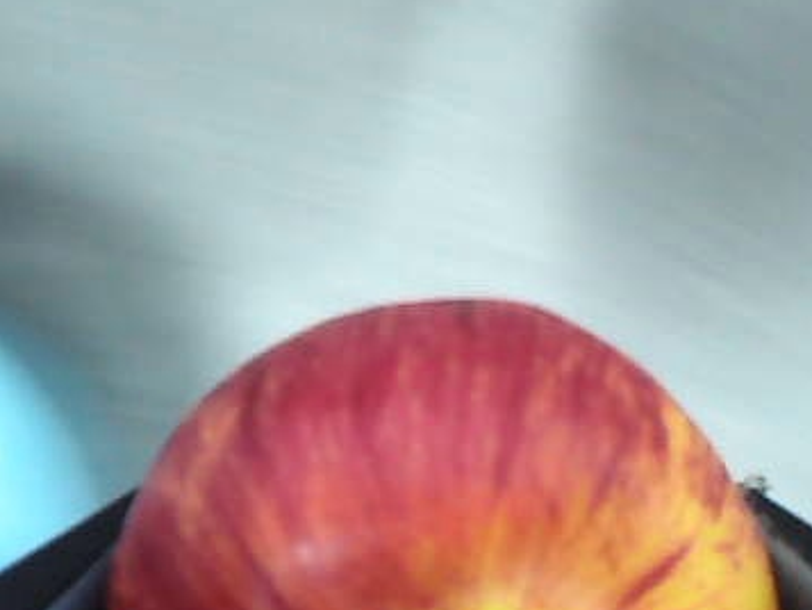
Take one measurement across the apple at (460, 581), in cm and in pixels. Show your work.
Real span ≈ 6.4 cm
Edges: (110, 581), (772, 581)
Apparent span = 772 - 110 = 662 px
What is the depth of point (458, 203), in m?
0.244
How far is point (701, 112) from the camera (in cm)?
23.1
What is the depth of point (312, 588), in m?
0.087
